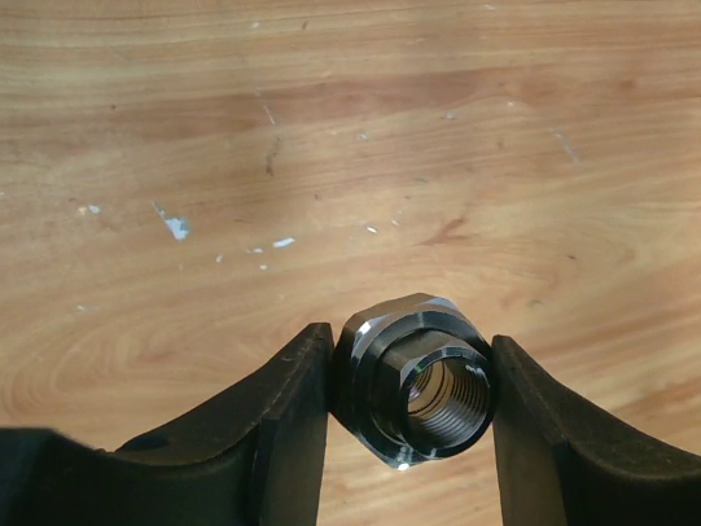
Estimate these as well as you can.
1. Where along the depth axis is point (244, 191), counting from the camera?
~228mm
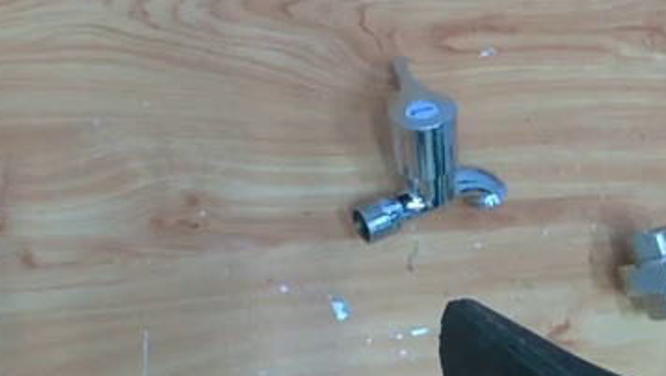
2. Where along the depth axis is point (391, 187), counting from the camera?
~403mm
